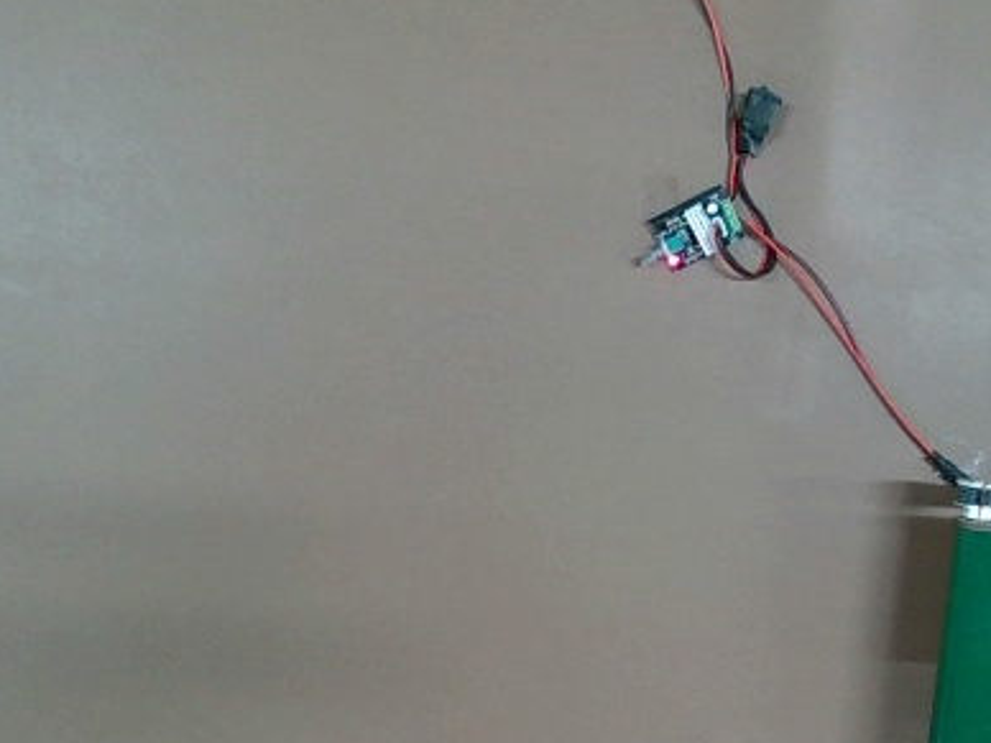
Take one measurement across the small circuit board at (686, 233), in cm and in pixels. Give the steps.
True size ≈ 6.1 cm
Endpoints: (644, 255), (736, 209)
Size in pixels = √((736 − 644)² + (255 − 209)²) = 103 px
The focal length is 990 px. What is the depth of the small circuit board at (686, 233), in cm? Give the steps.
Distance = focal length × true size / size in pixels = 990 × 6.1 / 103 = 58.6 cm
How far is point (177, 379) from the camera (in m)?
0.603
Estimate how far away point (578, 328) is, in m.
0.610
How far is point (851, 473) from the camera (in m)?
0.628
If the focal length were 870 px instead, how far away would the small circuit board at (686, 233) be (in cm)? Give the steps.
Distance = focal length × true size / size in pixels = 870 × 6.1 / 103 = 51.5 cm
